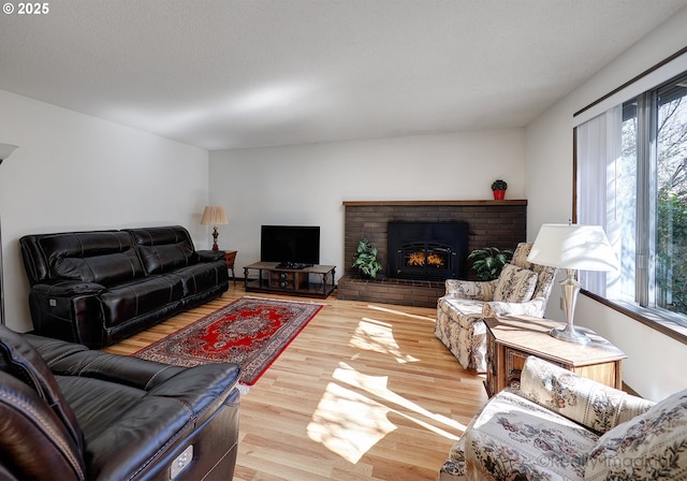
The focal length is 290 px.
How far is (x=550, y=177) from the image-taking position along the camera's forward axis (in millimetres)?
3336

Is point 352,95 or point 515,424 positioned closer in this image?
point 515,424

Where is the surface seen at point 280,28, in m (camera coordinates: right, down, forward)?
(-0.42, -1.41, 1.90)

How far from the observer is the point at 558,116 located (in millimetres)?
3146

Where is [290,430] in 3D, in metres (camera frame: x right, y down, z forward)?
(-0.32, 1.13, 1.70)

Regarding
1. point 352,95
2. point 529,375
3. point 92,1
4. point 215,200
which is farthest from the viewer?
point 215,200

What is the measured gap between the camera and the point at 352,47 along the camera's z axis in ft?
6.91

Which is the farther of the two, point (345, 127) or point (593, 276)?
point (345, 127)

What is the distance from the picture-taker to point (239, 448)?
5.13ft

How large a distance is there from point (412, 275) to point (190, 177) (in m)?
4.25

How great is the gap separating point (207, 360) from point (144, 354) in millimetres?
639

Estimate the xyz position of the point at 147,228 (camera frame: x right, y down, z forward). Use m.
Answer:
(-2.81, -0.18, 4.09)

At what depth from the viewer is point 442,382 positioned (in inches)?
86.8

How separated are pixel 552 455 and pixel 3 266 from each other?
4.53 metres

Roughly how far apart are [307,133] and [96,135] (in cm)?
272

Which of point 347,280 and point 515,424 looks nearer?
point 515,424

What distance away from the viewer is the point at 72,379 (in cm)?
136

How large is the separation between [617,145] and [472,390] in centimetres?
224

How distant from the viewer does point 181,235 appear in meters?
4.51

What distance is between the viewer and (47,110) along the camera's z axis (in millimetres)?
3162

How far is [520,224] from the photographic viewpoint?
409cm

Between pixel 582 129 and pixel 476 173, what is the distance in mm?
1600

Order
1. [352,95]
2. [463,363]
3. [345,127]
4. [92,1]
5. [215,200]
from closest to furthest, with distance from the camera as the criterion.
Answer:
1. [92,1]
2. [463,363]
3. [352,95]
4. [345,127]
5. [215,200]
